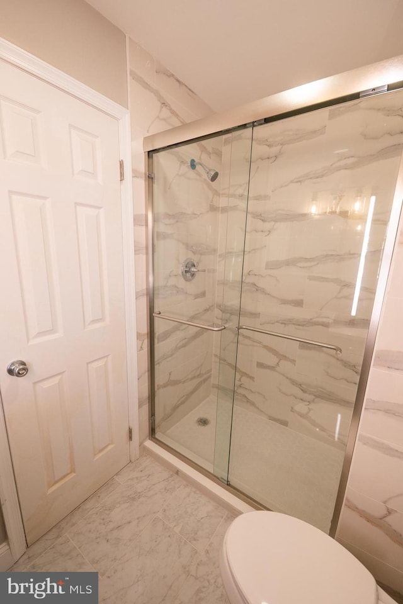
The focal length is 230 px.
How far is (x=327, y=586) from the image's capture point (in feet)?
2.19

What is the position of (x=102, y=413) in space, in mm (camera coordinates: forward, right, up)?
(1314, -561, -633)

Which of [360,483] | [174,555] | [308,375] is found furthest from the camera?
[308,375]

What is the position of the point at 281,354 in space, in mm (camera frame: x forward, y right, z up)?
(1848, 634, -418)

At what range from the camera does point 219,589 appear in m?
0.97

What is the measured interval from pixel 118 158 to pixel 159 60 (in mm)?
637

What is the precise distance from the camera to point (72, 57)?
951 mm

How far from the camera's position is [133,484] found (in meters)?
1.40

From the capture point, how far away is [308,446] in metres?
1.69

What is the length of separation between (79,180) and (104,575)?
1.72 meters

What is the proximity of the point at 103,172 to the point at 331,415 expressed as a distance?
209cm

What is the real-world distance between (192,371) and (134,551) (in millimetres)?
1063

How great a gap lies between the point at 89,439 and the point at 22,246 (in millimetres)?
1034

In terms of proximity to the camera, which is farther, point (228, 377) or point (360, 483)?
point (228, 377)

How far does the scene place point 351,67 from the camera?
1292 millimetres

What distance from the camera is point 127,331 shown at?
54.1 inches

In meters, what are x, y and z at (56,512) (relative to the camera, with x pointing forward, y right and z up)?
(1.17, -0.73, -1.06)

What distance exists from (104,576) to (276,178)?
2383 mm

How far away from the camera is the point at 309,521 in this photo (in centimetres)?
119

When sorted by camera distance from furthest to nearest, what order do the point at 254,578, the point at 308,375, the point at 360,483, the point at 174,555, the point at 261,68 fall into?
the point at 308,375
the point at 261,68
the point at 174,555
the point at 360,483
the point at 254,578

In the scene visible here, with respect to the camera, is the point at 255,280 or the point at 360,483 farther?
the point at 255,280

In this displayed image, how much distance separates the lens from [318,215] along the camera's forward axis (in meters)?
1.57

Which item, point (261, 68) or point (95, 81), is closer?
point (95, 81)
